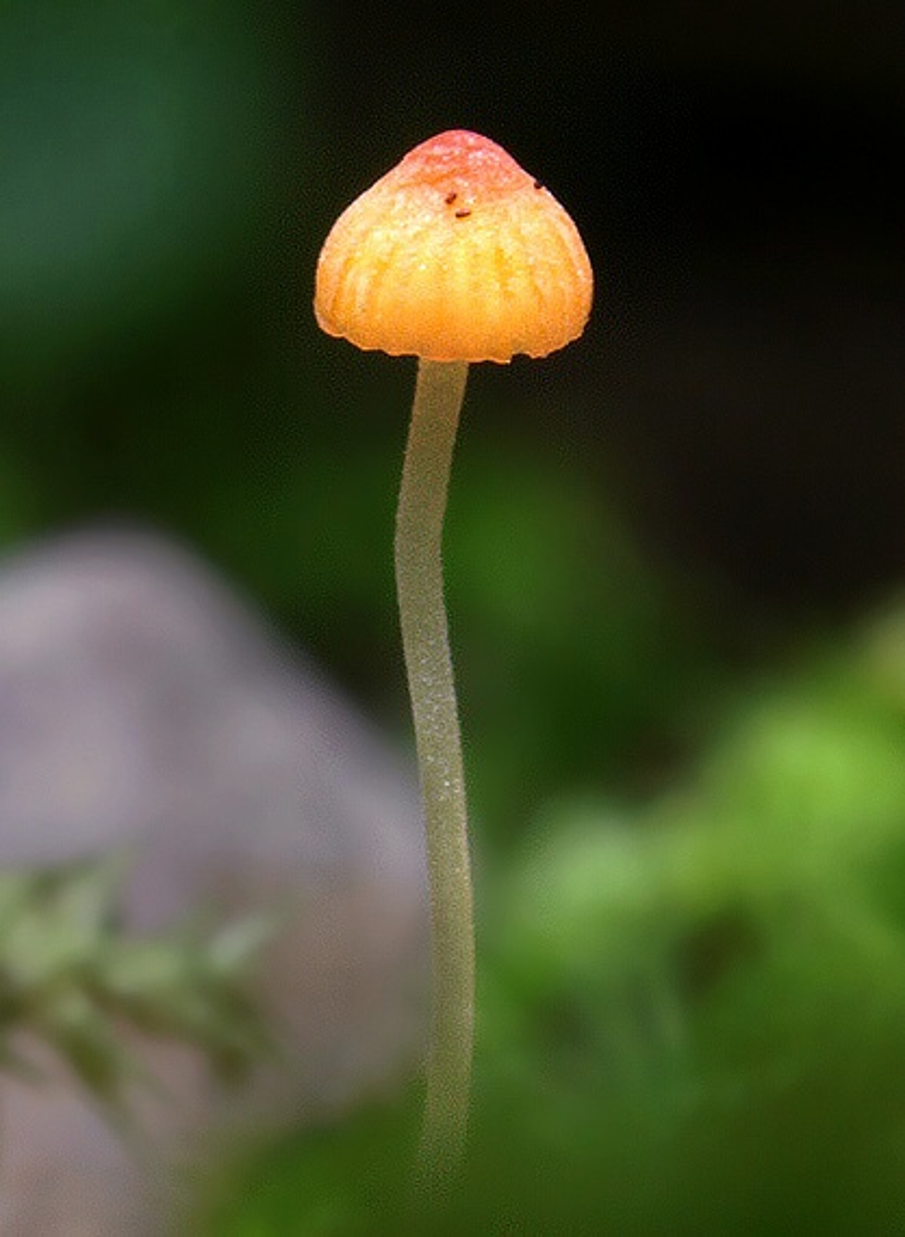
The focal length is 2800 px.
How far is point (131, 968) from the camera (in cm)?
13.4
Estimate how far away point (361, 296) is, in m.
0.098
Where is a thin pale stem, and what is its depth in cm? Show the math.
Position in the image: (441, 764)
Edge pixels: (422, 361), (441, 1194)
Size in pixels = √((441 − 422)² + (1194 − 361)²) = 833 px
Physical size ≈ 3.1 cm
Distance from the camera = focal length × physical size / size in pixels = 2800 × 3.1 / 833 = 10.4 cm
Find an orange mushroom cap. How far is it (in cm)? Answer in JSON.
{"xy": [454, 259], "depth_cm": 9.8}
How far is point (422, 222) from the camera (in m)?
0.099
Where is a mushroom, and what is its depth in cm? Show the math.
Position in the image: (445, 313)
Edge pixels: (437, 1181), (454, 131)
Size in pixels = √((454 − 437)² + (1181 − 131)²) = 1050 px
Physical size ≈ 3.7 cm
Distance from the camera = focal length × physical size / size in pixels = 2800 × 3.7 / 1050 = 9.9 cm
